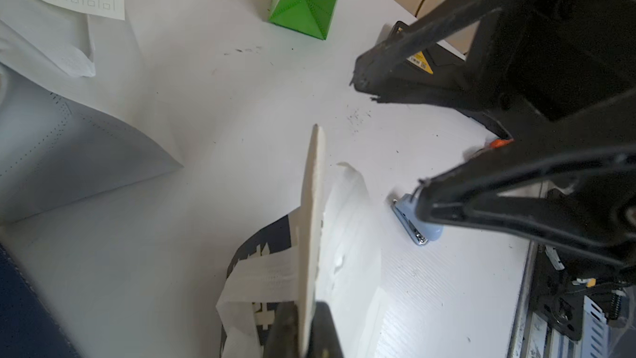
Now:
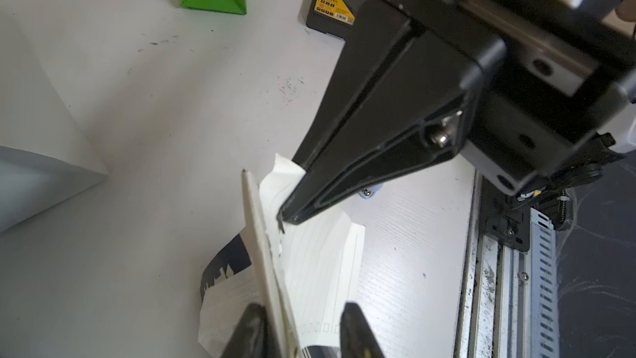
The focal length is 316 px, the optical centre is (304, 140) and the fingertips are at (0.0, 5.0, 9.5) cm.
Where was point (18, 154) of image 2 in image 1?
[124, 129]
